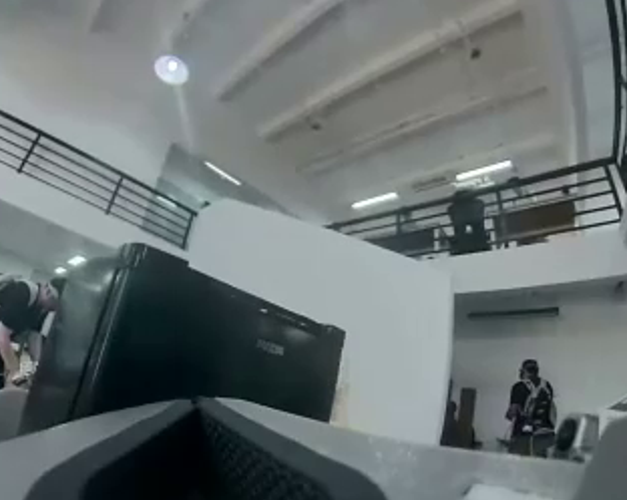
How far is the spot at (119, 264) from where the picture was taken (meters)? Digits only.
0.27

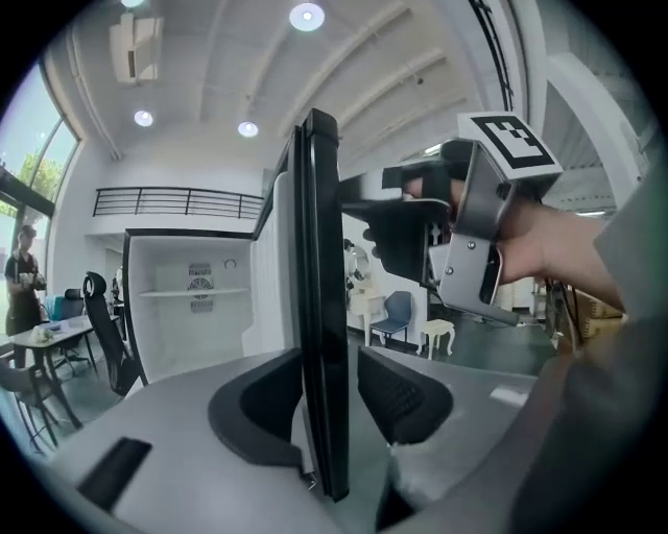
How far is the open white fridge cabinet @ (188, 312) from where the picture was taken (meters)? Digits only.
0.48

